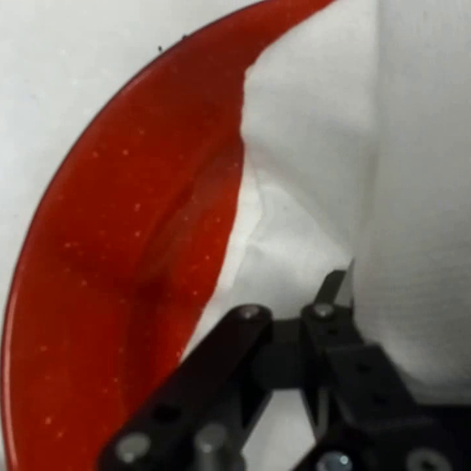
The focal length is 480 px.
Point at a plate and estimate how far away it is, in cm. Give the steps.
Location: (94, 261)
Edges: (49, 185), (223, 257)
Apparent size = sqrt((223 - 49)**2 + (257 - 185)**2) = 188 px
Physical size ~ 6.3 cm
Depth = focal length * physical size / apparent size = 480 * 6.3 / 188 = 16.1 cm
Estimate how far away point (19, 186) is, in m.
0.169
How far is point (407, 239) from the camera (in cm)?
10.7
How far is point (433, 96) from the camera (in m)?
0.105
